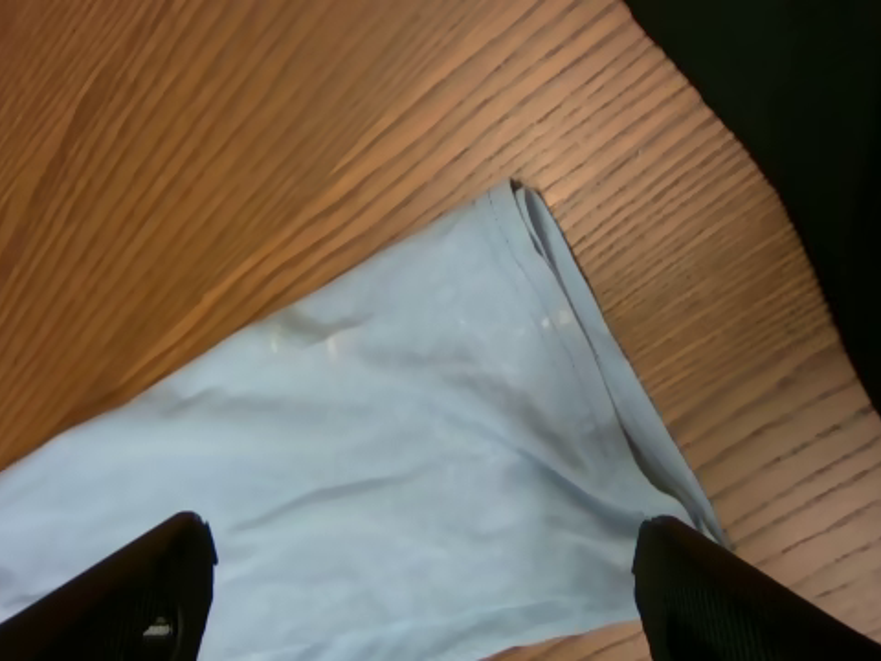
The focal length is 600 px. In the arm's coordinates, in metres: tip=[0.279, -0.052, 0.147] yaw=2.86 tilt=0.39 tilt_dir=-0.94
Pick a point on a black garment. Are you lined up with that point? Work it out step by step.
Black garment: at (858, 89)
Where the gripper would land: (544, 349)
Gap right in the picture ~ 0.095 m
Gap up in the picture ~ 0.092 m
Picture right, in the arm's axes = (cos(yaw), sin(yaw)) = (cos(2.86), sin(2.86)) = (-0.961, 0.278)
Picture up, in the arm's axes = (-sin(yaw), cos(yaw)) = (-0.278, -0.961)
Move = gap right * picture right + gap up * picture up = 0.095 * (-0.961, 0.278) + 0.092 * (-0.278, -0.961) = (-0.117, -0.062) m
New position = tip + move = (0.279, -0.052) + (-0.117, -0.062) = (0.162, -0.114) m
Distance to move = sqrt((-0.117)**2 + (-0.062)**2) = 0.132 m
Lined up (within 0.02 m)? 0.132 >= 0.02, so no
